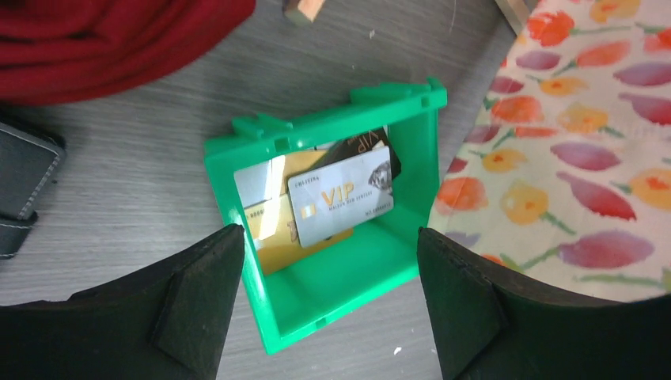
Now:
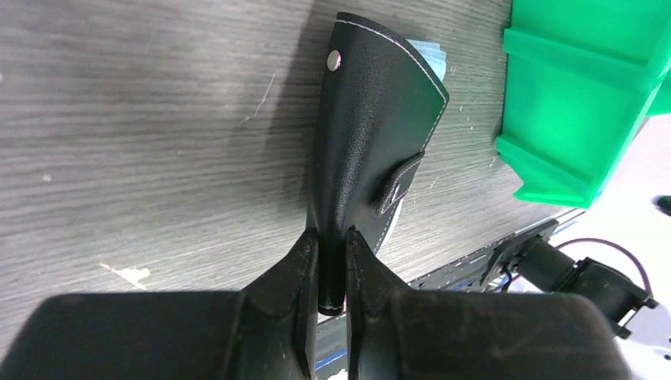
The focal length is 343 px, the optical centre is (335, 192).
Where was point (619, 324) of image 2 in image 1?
out of view
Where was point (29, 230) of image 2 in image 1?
out of view
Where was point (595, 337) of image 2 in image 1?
on the gripper
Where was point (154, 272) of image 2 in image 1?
out of view
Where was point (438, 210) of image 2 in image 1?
out of view
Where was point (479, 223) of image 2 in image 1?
out of view
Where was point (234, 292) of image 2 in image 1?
on the gripper
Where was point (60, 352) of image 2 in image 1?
on the gripper
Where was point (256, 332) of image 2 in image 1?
on the gripper
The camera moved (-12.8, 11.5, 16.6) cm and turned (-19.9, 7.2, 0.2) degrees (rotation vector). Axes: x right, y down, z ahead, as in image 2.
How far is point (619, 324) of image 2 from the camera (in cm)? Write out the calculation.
In image 1: out of view, so can't triangulate
Depth ≈ 39.5 cm
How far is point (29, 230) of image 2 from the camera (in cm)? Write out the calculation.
In image 1: out of view, so can't triangulate
Depth ≈ 10.7 cm
